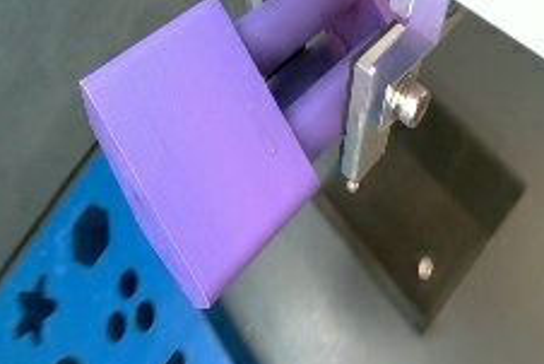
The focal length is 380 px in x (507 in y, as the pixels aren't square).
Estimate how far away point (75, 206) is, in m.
0.337
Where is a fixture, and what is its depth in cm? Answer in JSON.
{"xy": [439, 218], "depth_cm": 29.2}
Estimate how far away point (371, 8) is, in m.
0.145
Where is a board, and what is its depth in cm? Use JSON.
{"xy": [99, 362], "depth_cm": 29.7}
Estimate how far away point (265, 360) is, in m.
0.313
